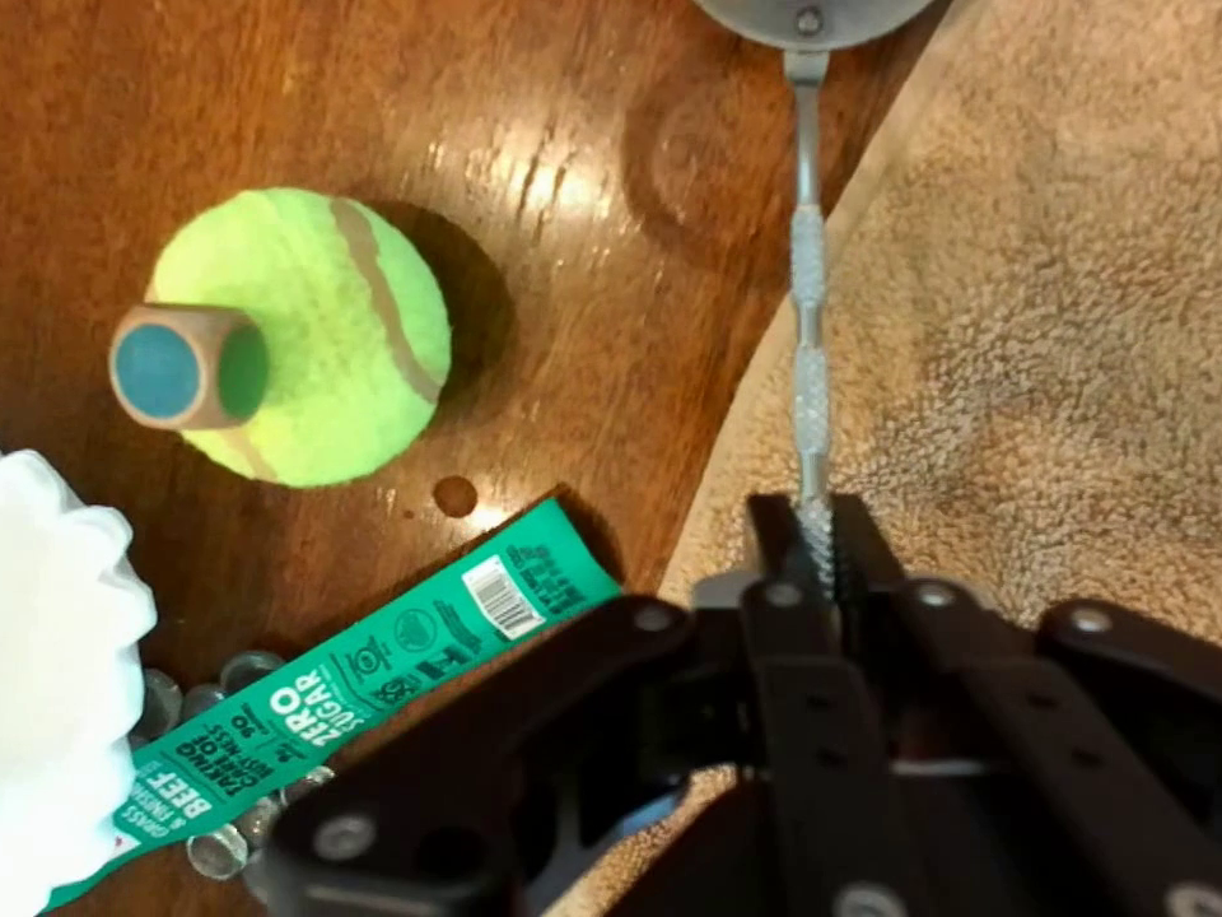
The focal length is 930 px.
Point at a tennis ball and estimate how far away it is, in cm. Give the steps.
Position in the image: (293, 256)
Edges: (266, 190), (341, 481)
Size in pixels = sqrt((341 - 266)^2 + (481 - 190)^2) = 301 px
Actual size: about 6.1 cm
Distance = focal length * actual size / size in pixels = 930 * 6.1 / 301 = 18.8 cm
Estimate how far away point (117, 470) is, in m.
0.256
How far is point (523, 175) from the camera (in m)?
0.221
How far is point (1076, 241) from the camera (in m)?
0.201
